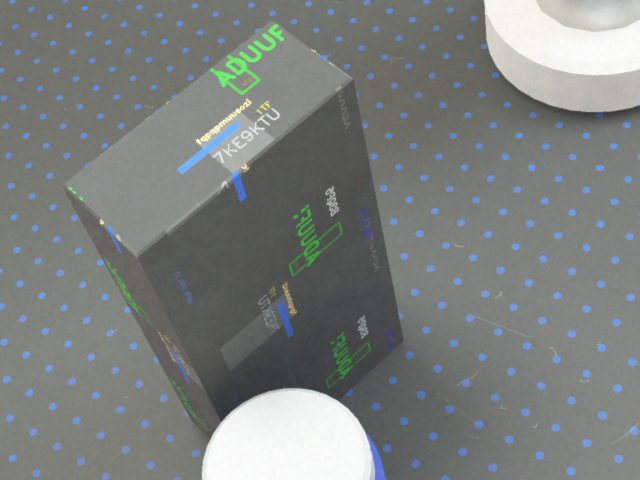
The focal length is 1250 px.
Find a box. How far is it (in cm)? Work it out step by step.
Location: (248, 231)
Edges: (129, 308), (371, 173)
Size in the image = sqrt((371 - 129)**2 + (308 - 173)**2) = 277 px
True size ~ 9.8 cm
Depth = focal length * true size / size in the image = 1250 * 9.8 / 277 = 44.2 cm
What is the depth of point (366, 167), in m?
0.432
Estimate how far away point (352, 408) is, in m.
0.527
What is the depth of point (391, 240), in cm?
56.9
